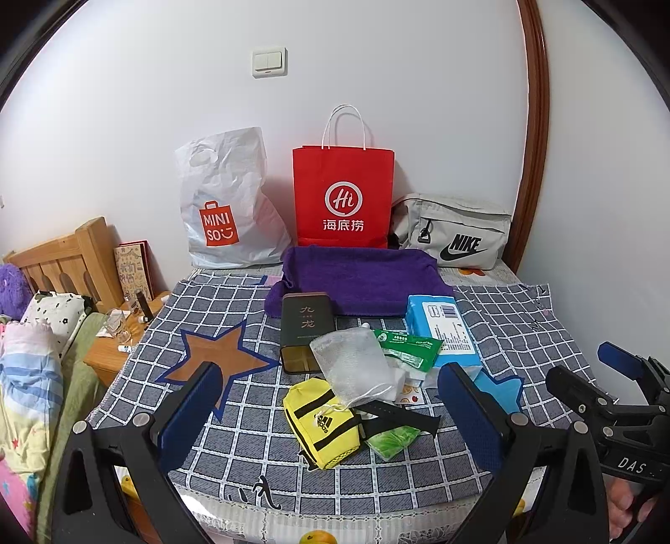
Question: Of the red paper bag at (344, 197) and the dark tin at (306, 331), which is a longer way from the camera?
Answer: The red paper bag is deeper.

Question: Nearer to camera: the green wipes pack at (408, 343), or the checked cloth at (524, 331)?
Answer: The green wipes pack is the nearer one.

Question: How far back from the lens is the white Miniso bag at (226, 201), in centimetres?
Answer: Somewhere near 46.9 cm.

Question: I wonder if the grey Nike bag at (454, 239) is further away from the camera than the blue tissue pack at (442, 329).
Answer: Yes.

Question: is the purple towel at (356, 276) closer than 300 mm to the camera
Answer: No.

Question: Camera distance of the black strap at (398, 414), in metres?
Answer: 0.279 m, roughly.

